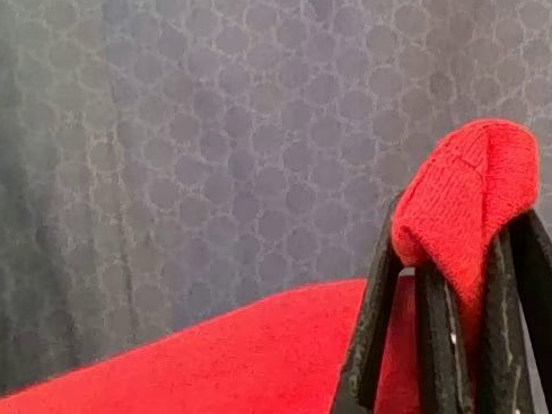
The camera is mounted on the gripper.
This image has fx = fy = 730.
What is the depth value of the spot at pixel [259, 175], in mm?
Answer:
163mm
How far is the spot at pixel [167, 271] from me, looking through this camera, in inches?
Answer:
6.5in
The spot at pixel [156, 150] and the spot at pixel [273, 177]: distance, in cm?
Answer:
2.7cm
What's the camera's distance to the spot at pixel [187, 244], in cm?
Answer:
16.5cm
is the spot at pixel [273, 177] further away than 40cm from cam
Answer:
nope
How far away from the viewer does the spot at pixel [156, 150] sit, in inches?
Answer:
6.6in
